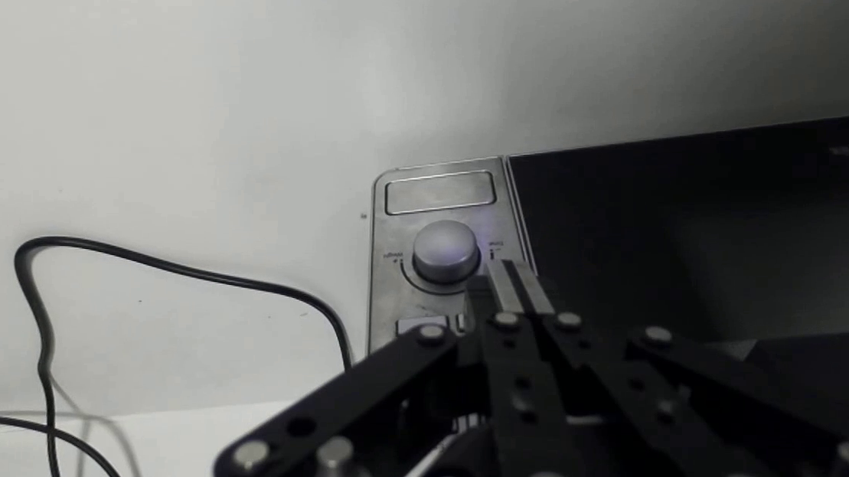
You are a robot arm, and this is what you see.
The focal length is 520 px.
> Determine whether the knob is wider than 6.3cm.
Nope.
> Need depth of the door from the camera. Use cm. Digits only.
24.6
